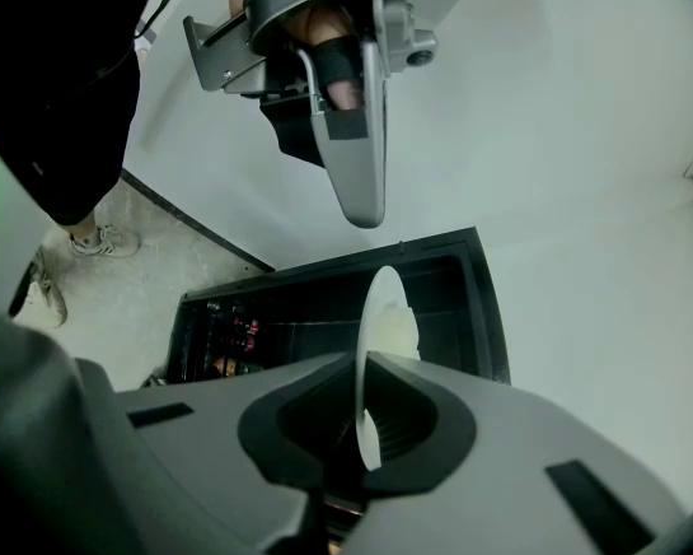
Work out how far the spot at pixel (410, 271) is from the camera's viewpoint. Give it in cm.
27.8
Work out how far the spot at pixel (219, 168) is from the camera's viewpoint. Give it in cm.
53.8
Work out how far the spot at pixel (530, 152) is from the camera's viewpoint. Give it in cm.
33.6
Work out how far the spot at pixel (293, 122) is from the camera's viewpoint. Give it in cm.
11.2
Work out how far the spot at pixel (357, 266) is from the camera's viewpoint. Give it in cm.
29.9
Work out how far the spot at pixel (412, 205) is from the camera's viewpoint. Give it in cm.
60.6
